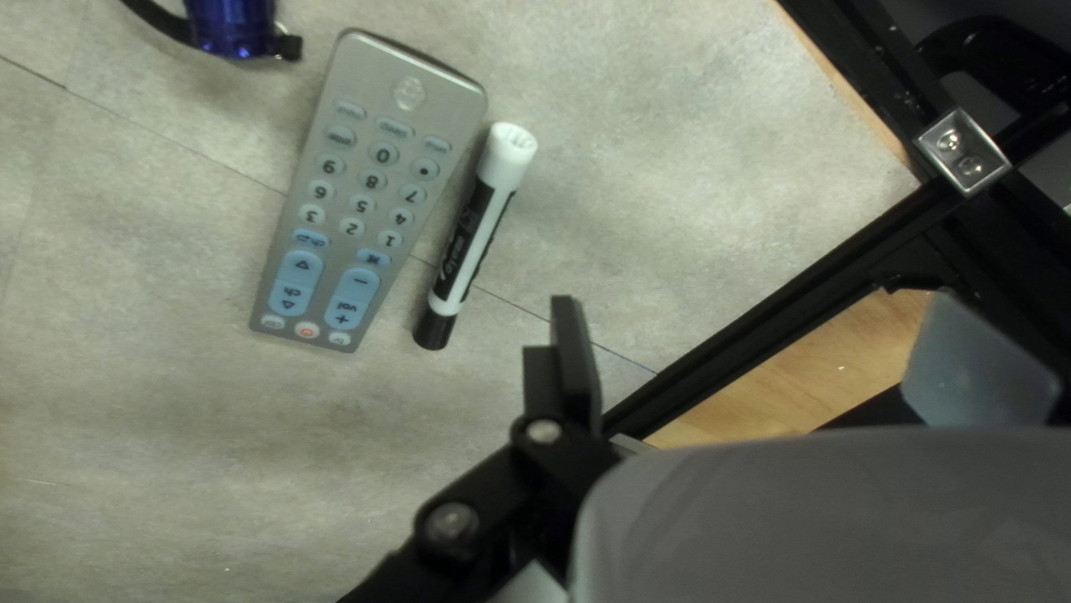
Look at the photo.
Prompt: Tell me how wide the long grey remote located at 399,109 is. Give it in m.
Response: 0.047 meters, roughly.

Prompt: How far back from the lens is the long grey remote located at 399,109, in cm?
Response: I'd estimate 18.9 centimeters.

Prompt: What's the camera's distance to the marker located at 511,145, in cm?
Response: Estimated at 21.6 centimeters.

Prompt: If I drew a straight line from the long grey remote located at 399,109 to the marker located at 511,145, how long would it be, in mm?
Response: Estimated: 44 millimeters.

